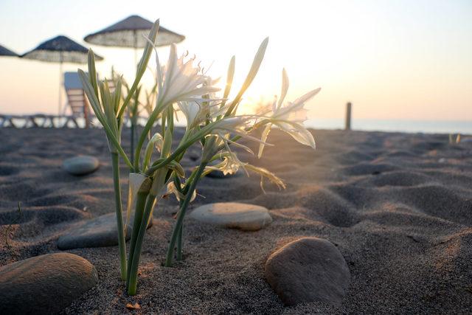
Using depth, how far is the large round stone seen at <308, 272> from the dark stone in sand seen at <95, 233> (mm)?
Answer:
367mm
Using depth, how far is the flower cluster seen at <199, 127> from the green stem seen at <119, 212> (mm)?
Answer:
158mm
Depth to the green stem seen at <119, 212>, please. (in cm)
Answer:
72cm
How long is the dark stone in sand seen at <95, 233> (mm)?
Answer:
161mm
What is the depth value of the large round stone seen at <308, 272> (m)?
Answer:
0.78m
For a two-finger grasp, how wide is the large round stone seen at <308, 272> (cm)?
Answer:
12cm
